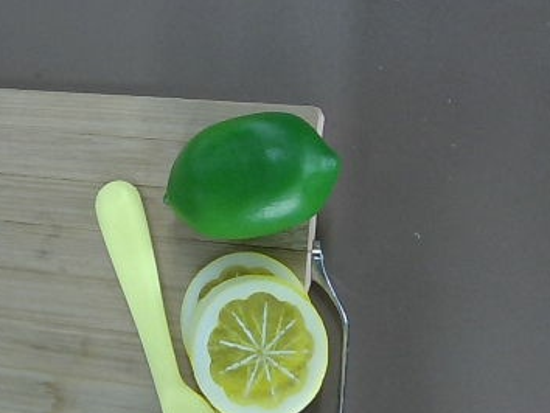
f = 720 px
Let me know the depth of pixel <11, 2>. (Unit: cm)

36.4 cm

Based on this photo, what's the distance between pixel <283, 340> and pixel <179, 309>? (Unit: cm)

5.2 cm

Of the two, pixel <112, 14> and pixel <283, 340>, which one is farther back?

pixel <112, 14>

